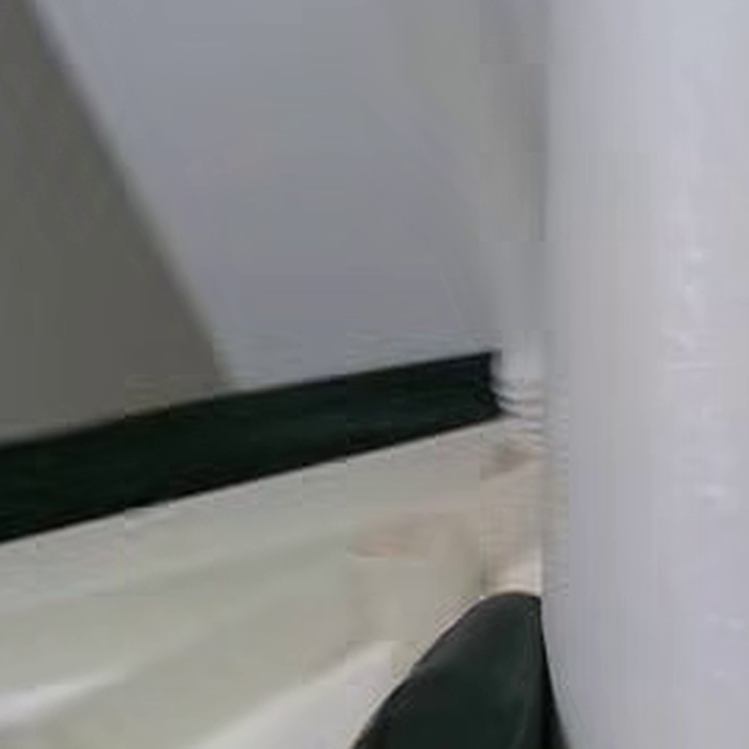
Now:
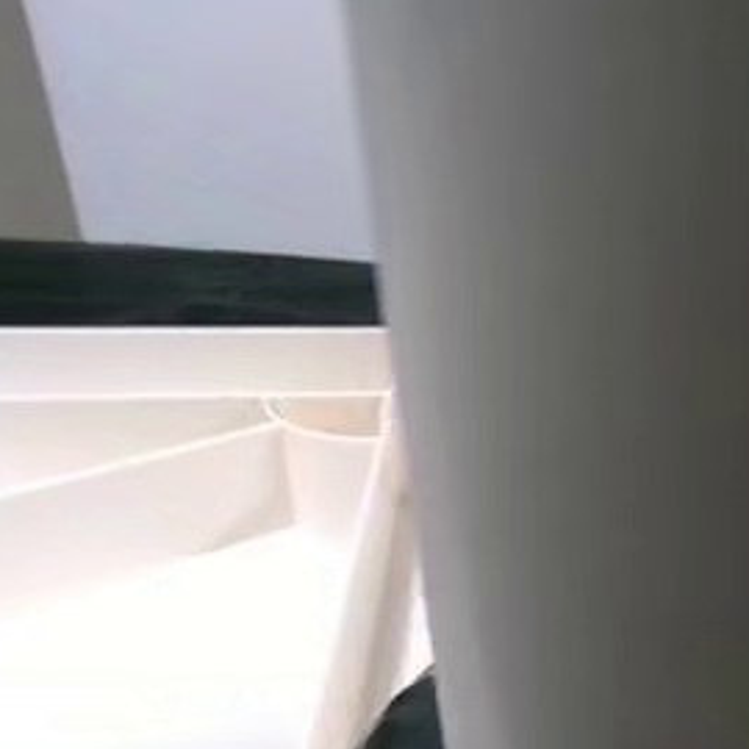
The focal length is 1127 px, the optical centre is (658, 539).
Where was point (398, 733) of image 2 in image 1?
on the gripper
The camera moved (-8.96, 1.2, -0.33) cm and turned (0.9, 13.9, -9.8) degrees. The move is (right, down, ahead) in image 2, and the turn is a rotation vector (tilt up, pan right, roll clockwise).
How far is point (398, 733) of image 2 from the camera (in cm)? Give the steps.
Same point in image 1: it moves with the camera, so can't triangulate
Depth by eye ≈ 7.2 cm
